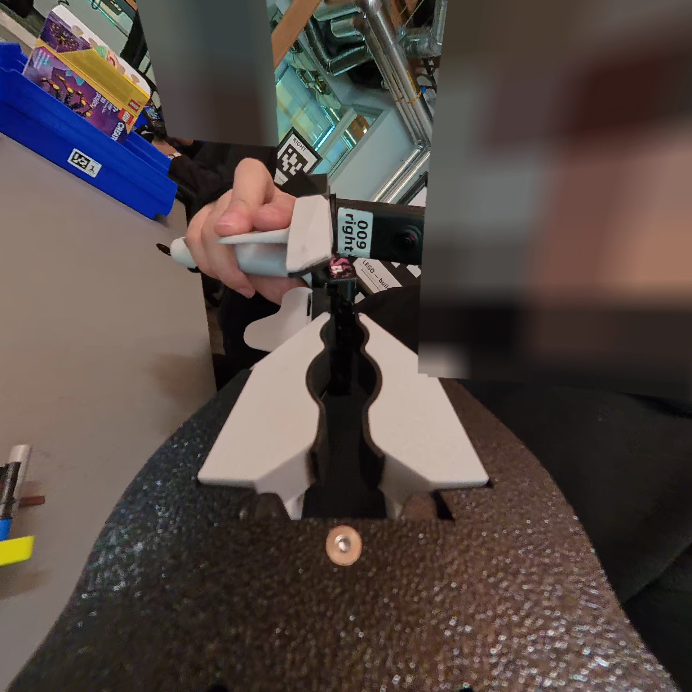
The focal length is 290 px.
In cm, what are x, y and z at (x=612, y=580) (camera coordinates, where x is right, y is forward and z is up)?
(17.7, 19.2, -15.5)

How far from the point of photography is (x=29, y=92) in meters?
0.459

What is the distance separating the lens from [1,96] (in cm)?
45.4

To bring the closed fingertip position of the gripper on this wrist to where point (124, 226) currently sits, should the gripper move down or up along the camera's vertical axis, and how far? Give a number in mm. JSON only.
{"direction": "up", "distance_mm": 187}

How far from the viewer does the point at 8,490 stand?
126 millimetres

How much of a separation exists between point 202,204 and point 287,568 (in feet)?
1.122

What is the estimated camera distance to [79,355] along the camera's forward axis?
0.266m

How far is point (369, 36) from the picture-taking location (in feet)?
9.136

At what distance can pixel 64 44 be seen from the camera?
46.5 cm

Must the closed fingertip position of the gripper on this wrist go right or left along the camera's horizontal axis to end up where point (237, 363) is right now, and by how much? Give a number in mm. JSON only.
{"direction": "left", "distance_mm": 141}

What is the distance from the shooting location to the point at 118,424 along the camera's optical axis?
24.7 cm

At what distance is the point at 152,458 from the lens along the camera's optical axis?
0.070 meters

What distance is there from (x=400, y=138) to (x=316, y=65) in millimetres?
1840

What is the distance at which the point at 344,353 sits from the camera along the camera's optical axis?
134 millimetres

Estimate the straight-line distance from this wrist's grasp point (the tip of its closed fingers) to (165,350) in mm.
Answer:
293

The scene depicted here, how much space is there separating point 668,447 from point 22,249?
2.020ft

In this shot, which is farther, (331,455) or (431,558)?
(331,455)

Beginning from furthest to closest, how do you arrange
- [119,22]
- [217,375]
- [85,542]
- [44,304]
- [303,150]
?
[119,22] → [303,150] → [217,375] → [44,304] → [85,542]

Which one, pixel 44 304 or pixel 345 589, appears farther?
pixel 44 304

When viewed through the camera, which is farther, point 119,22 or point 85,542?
point 119,22

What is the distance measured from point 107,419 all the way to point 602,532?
388 millimetres

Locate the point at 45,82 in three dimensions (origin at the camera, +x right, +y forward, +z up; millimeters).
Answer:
(-502, 485, 440)

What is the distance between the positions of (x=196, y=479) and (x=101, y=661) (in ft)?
0.093

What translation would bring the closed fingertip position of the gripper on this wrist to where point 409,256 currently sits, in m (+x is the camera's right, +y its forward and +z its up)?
(0.053, 0.091, 0.061)

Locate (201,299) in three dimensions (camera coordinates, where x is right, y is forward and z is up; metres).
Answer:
(-0.246, 0.494, 0.079)

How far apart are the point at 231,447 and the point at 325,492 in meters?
0.240

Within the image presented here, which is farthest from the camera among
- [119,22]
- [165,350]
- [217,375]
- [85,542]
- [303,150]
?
[119,22]
